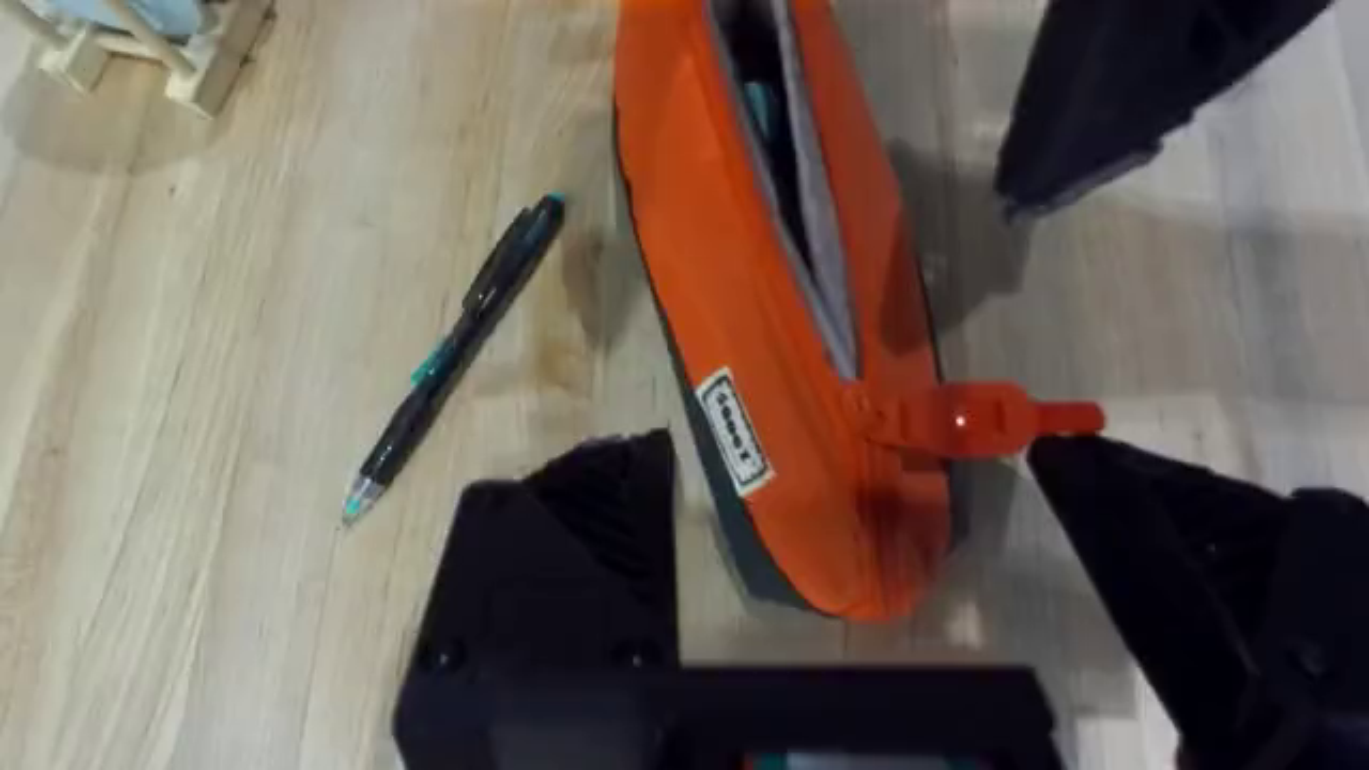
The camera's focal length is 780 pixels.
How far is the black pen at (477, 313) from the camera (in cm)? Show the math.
Real size ≈ 14.7 cm
Endpoints: (343, 518), (555, 195)
Size in pixels = √((555 − 343)² + (518 − 195)²) = 386 px
Distance from the camera = focal length × real size / size in pixels = 780 × 14.7 / 386 = 29.7 cm
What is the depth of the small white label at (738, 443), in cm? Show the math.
Real size ≈ 3.6 cm
Endpoints: (709, 376), (759, 488)
Size in pixels = √((759 − 709)² + (488 − 376)²) = 123 px
Distance from the camera = focal length × real size / size in pixels = 780 × 3.6 / 123 = 22.8 cm
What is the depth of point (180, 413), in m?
0.306
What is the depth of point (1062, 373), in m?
0.275
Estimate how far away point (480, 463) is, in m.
0.288
